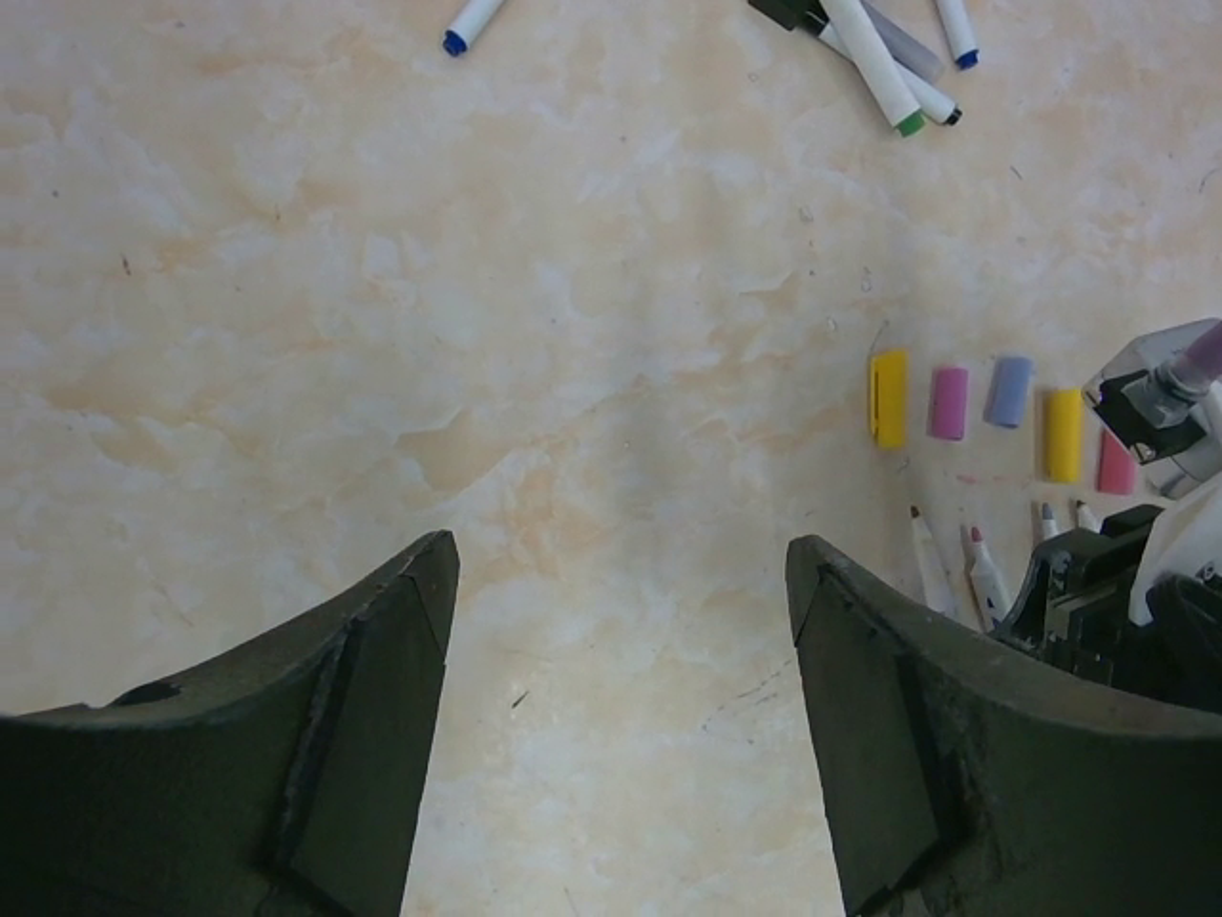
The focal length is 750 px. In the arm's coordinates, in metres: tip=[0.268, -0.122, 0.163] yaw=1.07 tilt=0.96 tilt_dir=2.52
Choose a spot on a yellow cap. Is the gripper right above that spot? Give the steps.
Yellow cap: at (888, 367)
Where the gripper would land: (567, 537)
Gap right in the picture ≈ 0.134 m
Gap up in the picture ≈ 0.070 m
Picture right, in the arm's axes = (cos(yaw), sin(yaw)) = (cos(1.07), sin(1.07)) = (0.480, 0.877)
Picture up, in the arm's axes = (-sin(yaw), cos(yaw)) = (-0.877, 0.480)
Move = gap right × picture right + gap up × picture up = 0.134 × (0.480, 0.877) + 0.070 × (-0.877, 0.480) = (0.003, 0.151) m
Target = tip + move = (0.268, -0.122) + (0.003, 0.151) = (0.271, 0.029) m
Distance to move = √(0.003² + 0.151²) = 0.151 m
Lined up (within 0.02 m)? 0.151 ≥ 0.02, so no
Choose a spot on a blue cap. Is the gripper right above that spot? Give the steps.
Blue cap: at (1012, 377)
Where the gripper would land: (567, 537)
Gap right in the picture ≈ 0.194 m
Gap up in the picture ≈ 0.067 m
Picture right, in the arm's axes = (cos(yaw), sin(yaw)) = (cos(1.07), sin(1.07)) = (0.480, 0.877)
Picture up, in the arm's axes = (-sin(yaw), cos(yaw)) = (-0.877, 0.480)
Move = gap right × picture right + gap up × picture up = 0.194 × (0.480, 0.877) + 0.067 × (-0.877, 0.480) = (0.034, 0.202) m
Target = tip + move = (0.268, -0.122) + (0.034, 0.202) = (0.302, 0.080) m
Distance to move = √(0.034² + 0.202²) = 0.205 m
Lined up (within 0.02 m)? 0.205 ≥ 0.02, so no
